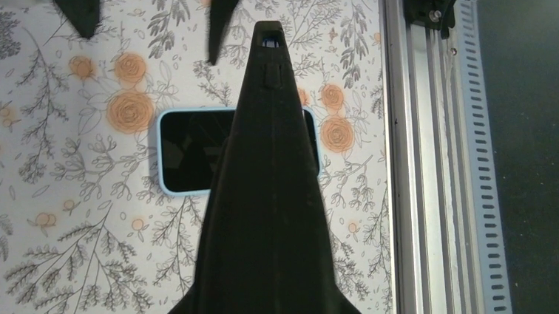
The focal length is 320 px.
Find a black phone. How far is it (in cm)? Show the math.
Location: (194, 129)
Endpoints: (195, 108), (195, 193)
Size in pixels = 193 - 108 = 85 px
Physical size ≈ 7.4 cm
Depth = focal length * physical size / size in pixels = 320 * 7.4 / 85 = 27.9 cm
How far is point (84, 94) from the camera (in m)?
0.270
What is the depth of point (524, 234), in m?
0.378
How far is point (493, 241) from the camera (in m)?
0.363
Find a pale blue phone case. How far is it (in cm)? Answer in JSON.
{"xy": [167, 191], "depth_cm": 26.3}
